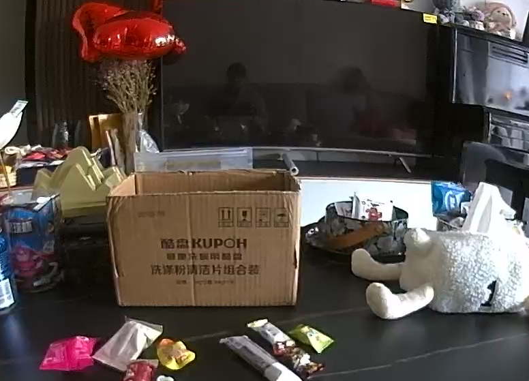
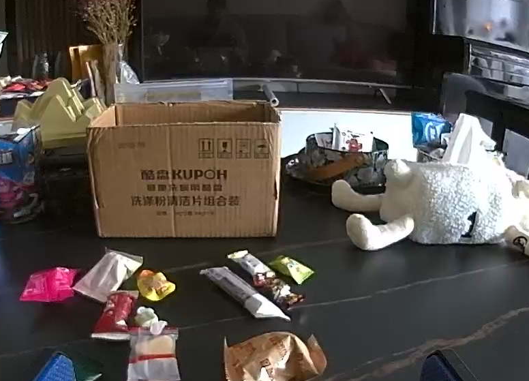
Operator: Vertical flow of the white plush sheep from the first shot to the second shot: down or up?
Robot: up
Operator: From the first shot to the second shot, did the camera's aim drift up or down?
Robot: down
